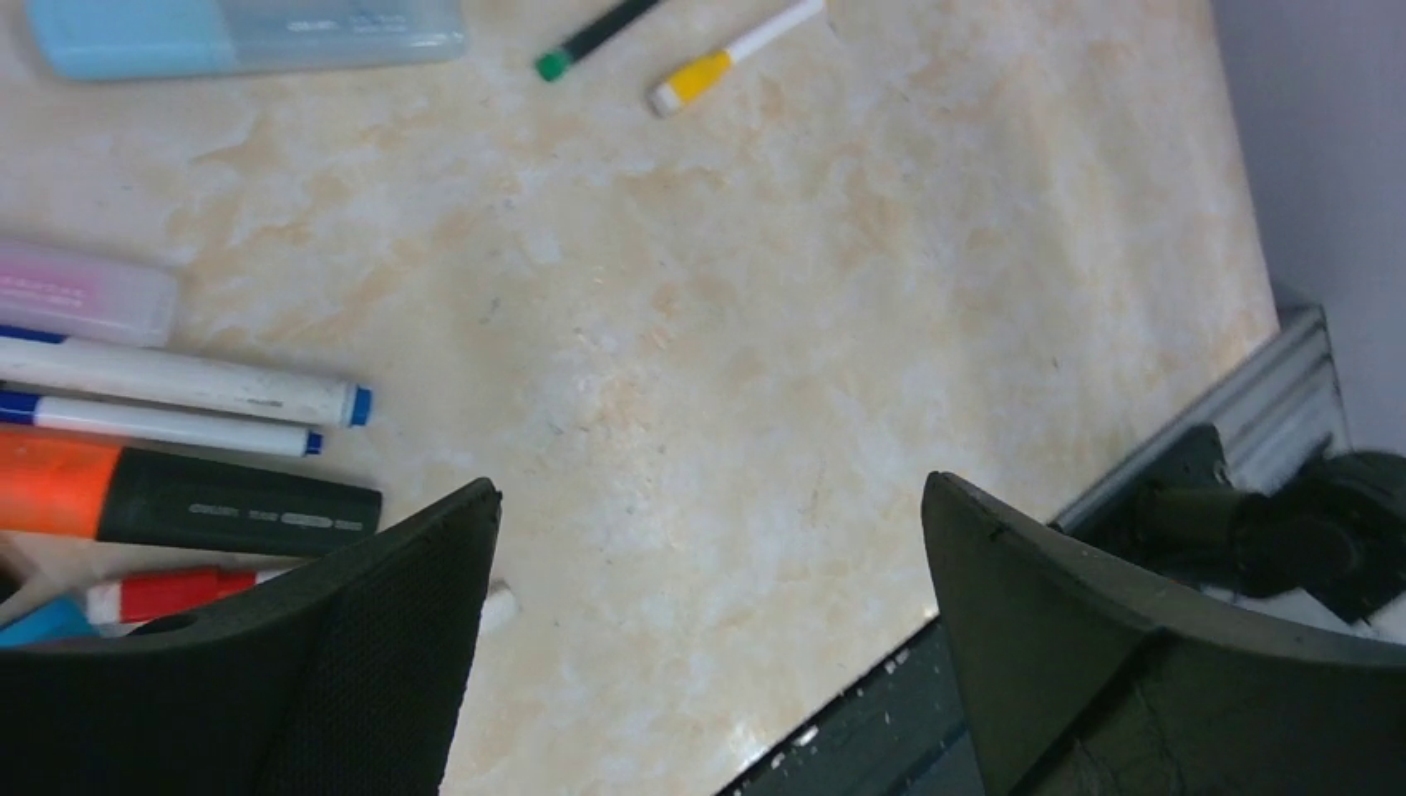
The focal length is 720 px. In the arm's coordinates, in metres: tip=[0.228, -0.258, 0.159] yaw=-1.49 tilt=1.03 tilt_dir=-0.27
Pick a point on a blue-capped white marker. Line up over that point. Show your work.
Blue-capped white marker: pixel (27, 410)
Spot straight below the gripper: (527, 469)
Error right in the image ~ -0.144 m
Error up in the image ~ 0.018 m
Image right, in the arm's axes = (cos(yaw), sin(yaw)) = (cos(-1.49), sin(-1.49)) = (0.081, -0.997)
Image up, in the arm's axes = (-sin(yaw), cos(yaw)) = (0.997, 0.081)
Move = error right * image right + error up * image up = -0.144 * (0.081, -0.997) + 0.018 * (0.997, 0.081) = (0.006, 0.145) m
Goal = tip + move = (0.228, -0.258) + (0.006, 0.145) = (0.234, -0.113) m
Length of the move = sqrt(0.006**2 + 0.145**2) = 0.145 m
Lined up already (within 0.02 m)? 0.145 >= 0.02, so no
